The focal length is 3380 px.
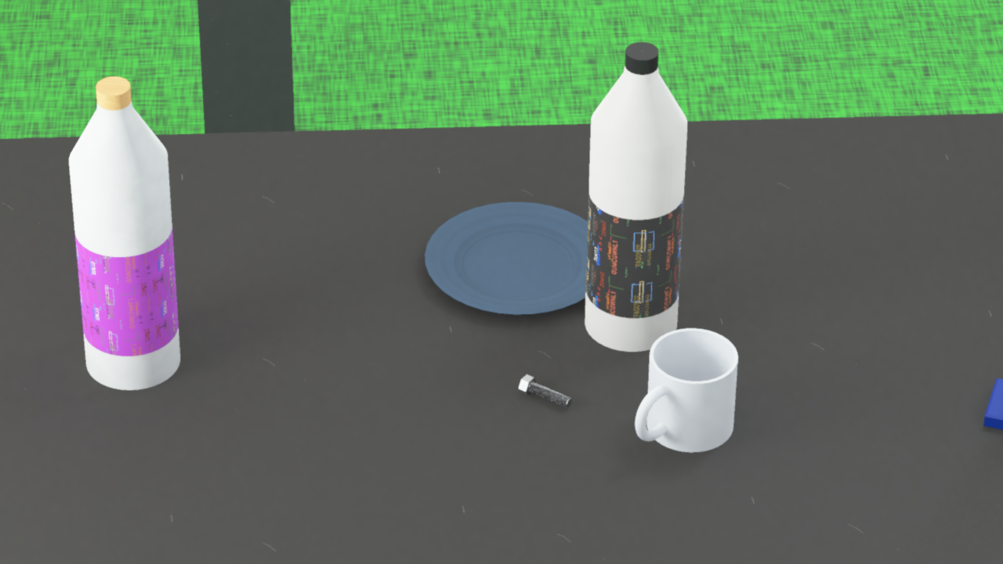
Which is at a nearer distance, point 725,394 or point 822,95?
point 725,394

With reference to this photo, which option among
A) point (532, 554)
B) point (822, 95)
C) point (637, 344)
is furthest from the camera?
point (822, 95)

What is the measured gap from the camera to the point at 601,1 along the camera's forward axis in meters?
5.156

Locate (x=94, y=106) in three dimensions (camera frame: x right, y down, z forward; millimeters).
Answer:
(-593, -255, 4919)

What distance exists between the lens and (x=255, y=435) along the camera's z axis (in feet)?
10.137

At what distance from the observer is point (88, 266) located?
306.6cm

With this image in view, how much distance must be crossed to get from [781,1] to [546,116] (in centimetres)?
47.9

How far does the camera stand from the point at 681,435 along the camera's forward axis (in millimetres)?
3065

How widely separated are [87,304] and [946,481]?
799 millimetres

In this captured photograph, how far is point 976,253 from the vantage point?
3.318 metres

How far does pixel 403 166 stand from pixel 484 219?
0.135 meters

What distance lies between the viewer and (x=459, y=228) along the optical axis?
3.324 m

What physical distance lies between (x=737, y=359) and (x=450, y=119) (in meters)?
1.894

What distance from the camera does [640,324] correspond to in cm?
317.2

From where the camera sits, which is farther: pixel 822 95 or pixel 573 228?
pixel 822 95

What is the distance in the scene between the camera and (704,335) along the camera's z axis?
3.089 meters

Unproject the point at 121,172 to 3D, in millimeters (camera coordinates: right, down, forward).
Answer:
(-337, -97, 2996)

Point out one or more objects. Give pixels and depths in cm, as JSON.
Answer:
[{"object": "plate", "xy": [511, 258], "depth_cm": 329.9}]
